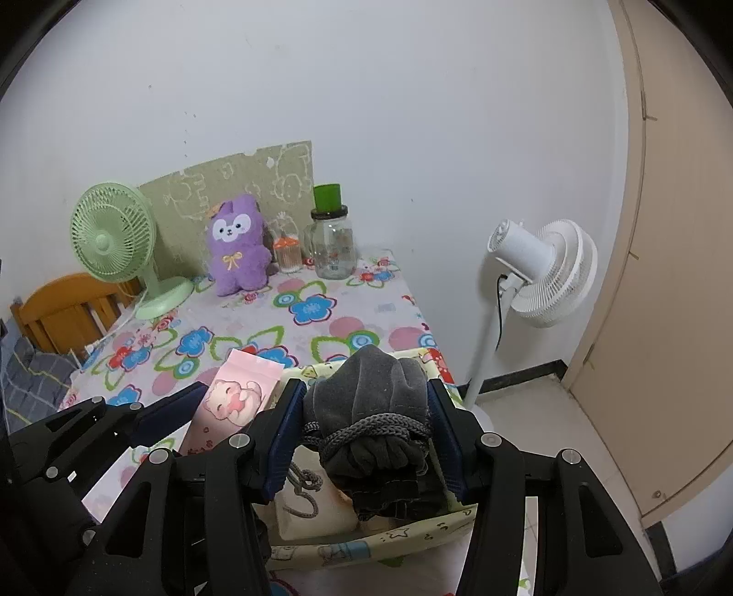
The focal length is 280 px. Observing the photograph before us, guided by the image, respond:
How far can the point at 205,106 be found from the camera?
42.7 centimetres

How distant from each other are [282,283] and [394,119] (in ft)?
1.45

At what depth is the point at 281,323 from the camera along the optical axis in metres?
0.45

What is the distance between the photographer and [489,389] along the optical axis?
115.3cm

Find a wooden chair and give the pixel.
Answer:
(63, 307)

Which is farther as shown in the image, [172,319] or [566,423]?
[566,423]

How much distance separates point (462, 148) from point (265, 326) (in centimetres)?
59.2

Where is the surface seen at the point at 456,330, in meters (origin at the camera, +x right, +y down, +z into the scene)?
(0.299, 0.054, 0.883)

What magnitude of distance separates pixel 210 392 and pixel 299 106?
23.56 inches

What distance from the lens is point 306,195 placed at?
0.60 meters

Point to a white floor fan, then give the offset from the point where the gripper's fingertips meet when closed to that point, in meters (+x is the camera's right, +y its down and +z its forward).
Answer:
(540, 271), offset (0.407, -0.136, 0.427)

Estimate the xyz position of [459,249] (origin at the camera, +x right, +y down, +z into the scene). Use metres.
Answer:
(0.257, -0.176, 0.721)

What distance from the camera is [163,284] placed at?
1.872ft

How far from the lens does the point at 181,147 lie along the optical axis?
0.47 m

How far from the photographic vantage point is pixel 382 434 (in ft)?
0.27

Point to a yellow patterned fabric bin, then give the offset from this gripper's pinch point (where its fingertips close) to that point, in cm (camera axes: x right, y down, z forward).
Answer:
(366, 545), offset (0.0, 8.7, -1.5)

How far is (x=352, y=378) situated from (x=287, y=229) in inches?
23.74

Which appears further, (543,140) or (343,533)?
(543,140)

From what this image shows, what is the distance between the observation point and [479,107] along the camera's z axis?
19.87 inches
